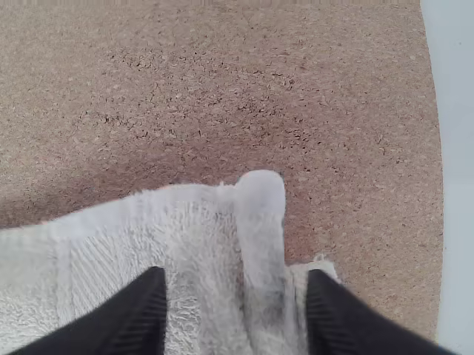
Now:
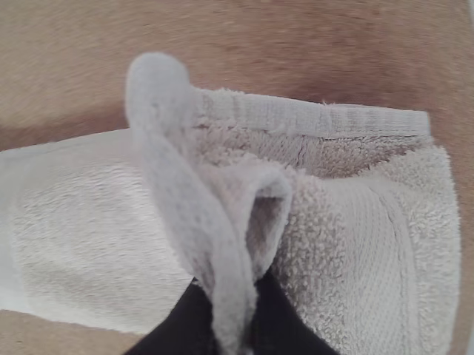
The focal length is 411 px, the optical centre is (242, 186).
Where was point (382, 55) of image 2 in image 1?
[301, 123]
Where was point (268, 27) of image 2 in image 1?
[155, 92]
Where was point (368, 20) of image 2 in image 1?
[284, 77]
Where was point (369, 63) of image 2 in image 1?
[282, 133]
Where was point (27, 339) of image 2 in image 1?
out of view
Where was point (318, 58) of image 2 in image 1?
[216, 130]
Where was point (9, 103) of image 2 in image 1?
out of view
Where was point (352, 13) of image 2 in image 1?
[263, 69]
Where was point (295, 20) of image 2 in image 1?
[190, 82]
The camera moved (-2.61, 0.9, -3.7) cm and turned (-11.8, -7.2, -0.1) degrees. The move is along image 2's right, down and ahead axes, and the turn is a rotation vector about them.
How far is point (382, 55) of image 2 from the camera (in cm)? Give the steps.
Match in image 1: (301, 123)
Lens distortion: too large to triangulate
Estimated depth ≈ 17.1 cm
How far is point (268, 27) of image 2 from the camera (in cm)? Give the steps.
Match in image 1: (155, 92)
Lens distortion: too large to triangulate
Estimated depth ≈ 17.6 cm
